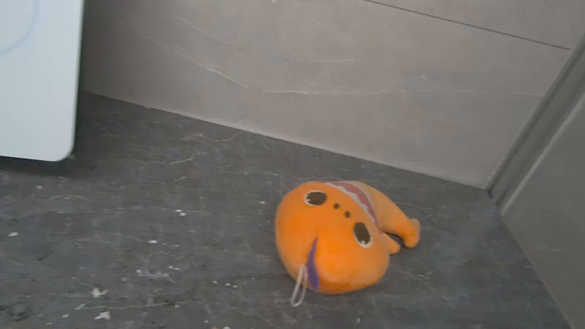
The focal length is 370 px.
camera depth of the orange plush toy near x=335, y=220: 35.8 centimeters
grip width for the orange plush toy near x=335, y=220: 10.7 centimeters
